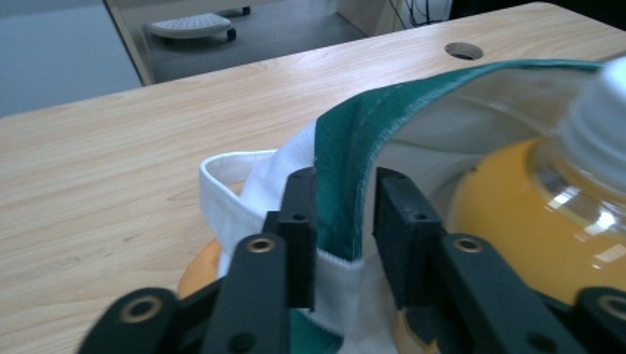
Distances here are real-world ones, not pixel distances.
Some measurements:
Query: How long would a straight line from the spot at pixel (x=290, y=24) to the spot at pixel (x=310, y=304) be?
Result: 202.7 cm
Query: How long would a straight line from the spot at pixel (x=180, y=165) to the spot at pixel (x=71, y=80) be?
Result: 121.5 cm
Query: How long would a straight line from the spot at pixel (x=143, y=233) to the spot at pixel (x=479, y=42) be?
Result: 46.9 cm
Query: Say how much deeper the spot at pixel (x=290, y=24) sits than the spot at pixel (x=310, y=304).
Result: 179.5 cm
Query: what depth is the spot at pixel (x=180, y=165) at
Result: 28.2 cm
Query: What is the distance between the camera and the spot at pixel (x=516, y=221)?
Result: 8.6 cm
